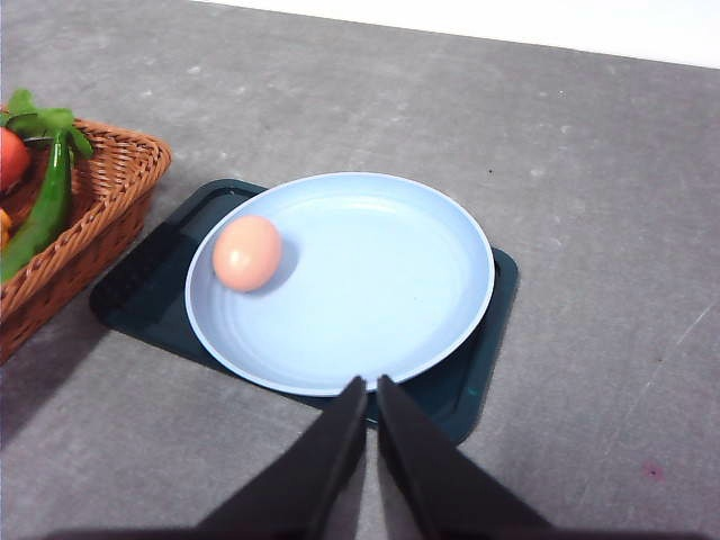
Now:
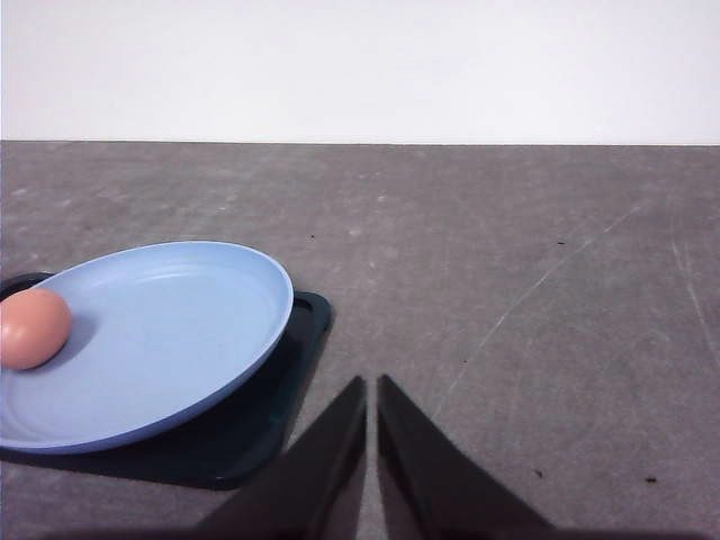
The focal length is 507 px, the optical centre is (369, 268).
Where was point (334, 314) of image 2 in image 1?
[519, 276]
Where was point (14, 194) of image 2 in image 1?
[189, 71]
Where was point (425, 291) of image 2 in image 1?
[617, 264]
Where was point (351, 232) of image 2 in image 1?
[533, 171]
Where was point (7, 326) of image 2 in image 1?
[236, 254]
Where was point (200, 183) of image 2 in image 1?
[368, 82]
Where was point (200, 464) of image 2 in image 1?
hidden
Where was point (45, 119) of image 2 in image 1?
out of view
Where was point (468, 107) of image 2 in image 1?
[682, 18]
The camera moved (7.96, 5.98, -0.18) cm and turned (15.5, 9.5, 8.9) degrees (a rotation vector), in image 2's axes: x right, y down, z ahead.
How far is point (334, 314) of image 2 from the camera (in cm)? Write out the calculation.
Match in image 1: (519, 276)
Lens distortion: small
With the camera's turn undone = (519, 276) rotated by (-15.5, -9.5, -8.9) degrees = (445, 397)
Parallax in x = 445 - 334 = 111 px
Pixels from centre = 445 - 369 = 76 px
Depth = (focal length × move right - pixels from centre × move ahead) / parallax = (507 × 7.96 - 76 × (-0.18)) / 111 = (4035.72 - (-13.68)) / 111 = 4049.4 / 111 = 36.5 cm
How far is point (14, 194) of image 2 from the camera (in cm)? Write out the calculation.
Match in image 1: (189, 71)
Lens distortion: small
With the camera's turn undone = (189, 71) rotated by (-15.5, -9.5, -8.9) degrees = (83, 244)
Parallax in x = 83 - 14 = 69 px
Pixels from centre = 83 - 369 = -286 px
Depth = (focal length × move right - pixels from centre × move ahead) / parallax = (507 × 7.96 - (-286) × (-0.18)) / 69 = (4035.72 - 51.48) / 69 = 3984.24 / 69 = 57.7 cm
